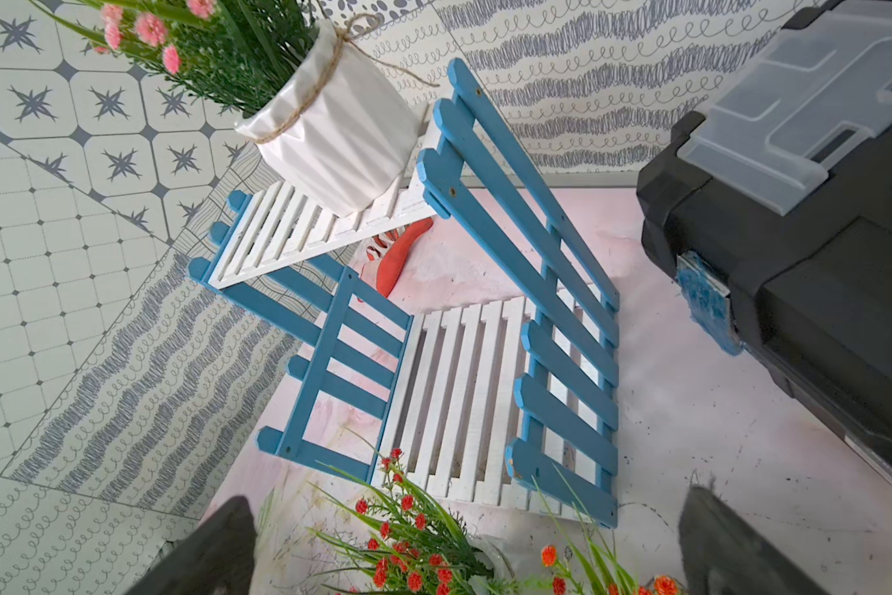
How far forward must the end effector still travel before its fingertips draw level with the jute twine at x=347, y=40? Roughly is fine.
9 inches
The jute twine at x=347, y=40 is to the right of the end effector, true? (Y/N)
N
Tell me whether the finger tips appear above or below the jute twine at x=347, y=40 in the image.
below
